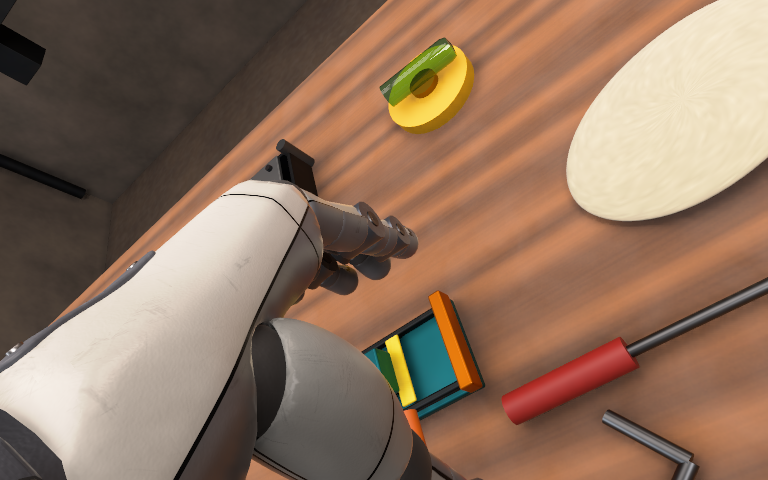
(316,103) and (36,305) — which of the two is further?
(36,305)

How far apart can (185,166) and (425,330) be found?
2.733 meters

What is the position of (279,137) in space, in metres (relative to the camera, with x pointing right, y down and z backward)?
(-0.149, -0.146, -0.722)

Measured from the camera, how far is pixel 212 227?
4.44 inches

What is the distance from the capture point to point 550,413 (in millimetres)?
352

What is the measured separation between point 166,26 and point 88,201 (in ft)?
4.323

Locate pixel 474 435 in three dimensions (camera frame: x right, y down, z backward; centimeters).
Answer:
(6.8, 14.6, -38.1)

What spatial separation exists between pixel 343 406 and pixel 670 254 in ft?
1.032

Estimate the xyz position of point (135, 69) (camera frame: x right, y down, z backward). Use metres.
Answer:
(-1.330, -0.912, -2.718)

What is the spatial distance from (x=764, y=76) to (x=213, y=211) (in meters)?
0.365

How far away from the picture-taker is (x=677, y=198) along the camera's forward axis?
0.338 meters

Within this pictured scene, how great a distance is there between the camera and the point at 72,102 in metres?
2.775

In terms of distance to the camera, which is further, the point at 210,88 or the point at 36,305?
the point at 210,88

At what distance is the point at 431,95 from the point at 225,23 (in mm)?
2492

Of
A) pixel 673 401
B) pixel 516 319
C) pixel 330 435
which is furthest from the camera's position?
pixel 516 319

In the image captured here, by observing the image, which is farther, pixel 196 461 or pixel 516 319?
pixel 516 319

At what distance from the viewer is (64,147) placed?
9.756 ft

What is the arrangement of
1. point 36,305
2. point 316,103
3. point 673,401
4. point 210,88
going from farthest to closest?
point 210,88 > point 36,305 > point 316,103 > point 673,401

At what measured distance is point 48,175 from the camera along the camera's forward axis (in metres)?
3.034

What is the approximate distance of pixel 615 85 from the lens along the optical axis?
1.328ft

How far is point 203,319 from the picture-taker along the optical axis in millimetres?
87

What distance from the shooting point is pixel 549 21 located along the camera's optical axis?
48.3 cm

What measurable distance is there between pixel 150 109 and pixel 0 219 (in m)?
0.977
